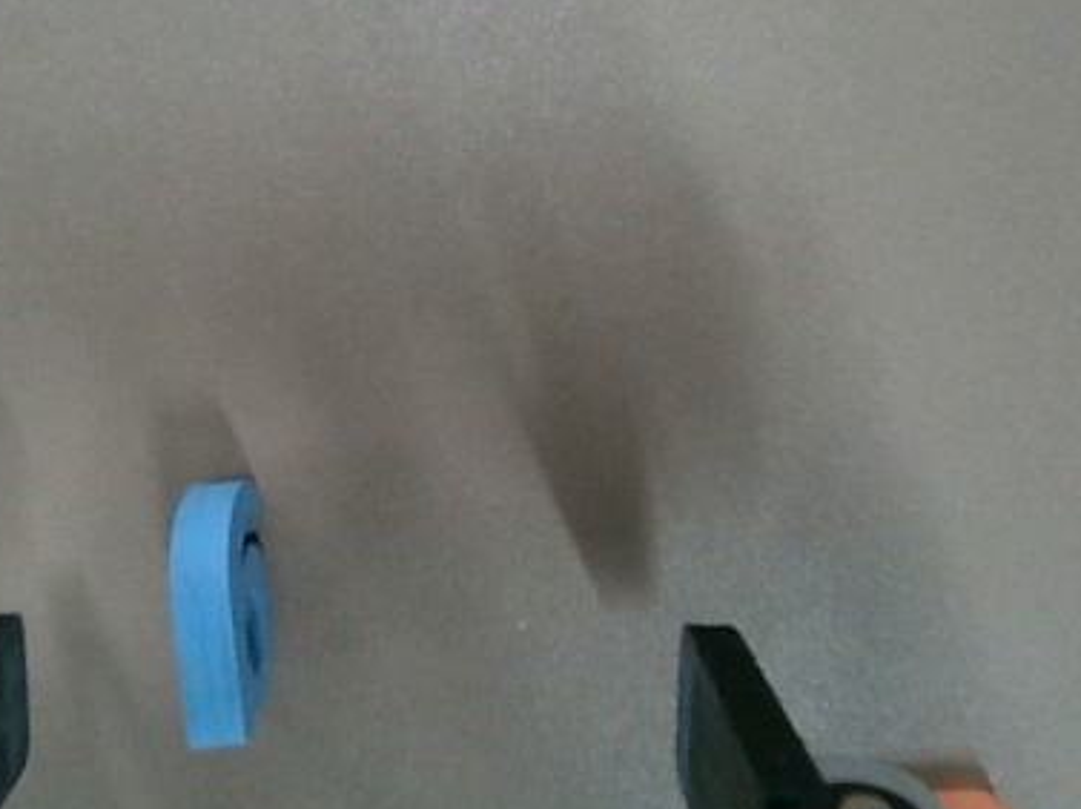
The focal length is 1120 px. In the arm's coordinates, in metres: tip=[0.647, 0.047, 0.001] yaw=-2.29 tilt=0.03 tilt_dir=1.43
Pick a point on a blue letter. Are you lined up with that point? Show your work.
Blue letter: at (219, 609)
Where the gripper would land: (357, 663)
Offset right in the image ~ -0.016 m
Offset up in the image ~ 0.018 m
Image right, in the arm's axes = (cos(yaw), sin(yaw)) = (cos(-2.29), sin(-2.29)) = (-0.659, -0.752)
Image up, in the arm's axes = (-sin(yaw), cos(yaw)) = (0.752, -0.659)
Move = offset right * image right + offset up * image up = -0.016 * (-0.659, -0.752) + 0.018 * (0.752, -0.659) = (0.024, 0.000) m
Target = tip + move = (0.647, 0.047) + (0.024, 0.000) = (0.671, 0.047) m
Length of the move = sqrt(0.024**2 + 0.000**2) = 0.024 m
Lined up (within 0.02 m)? 0.024 >= 0.02, so no
